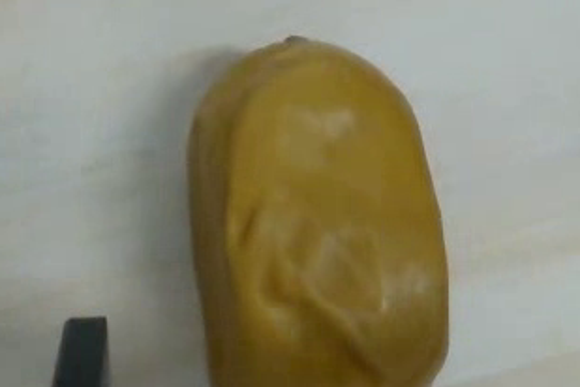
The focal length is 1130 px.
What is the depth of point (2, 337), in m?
0.24
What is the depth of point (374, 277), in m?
0.20
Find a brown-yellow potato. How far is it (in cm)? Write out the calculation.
Location: (323, 245)
Edge pixels: (196, 267), (442, 235)
Apparent span = sqrt((442 - 196)^2 + (267 - 235)^2) = 248 px
Physical span: about 4.6 cm
Depth = focal length * physical span / apparent span = 1130 * 4.6 / 248 = 21.0 cm
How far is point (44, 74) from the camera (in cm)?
24.6
